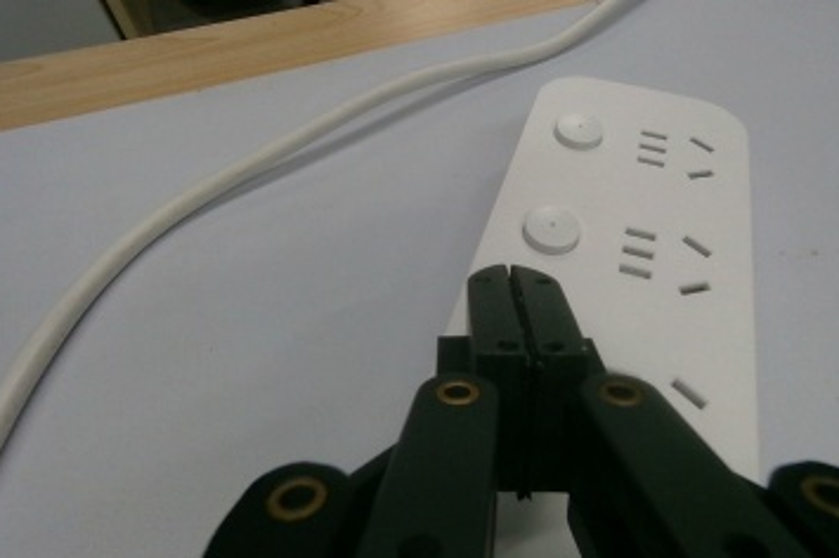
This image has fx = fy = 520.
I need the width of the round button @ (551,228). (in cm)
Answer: 1.4 centimeters
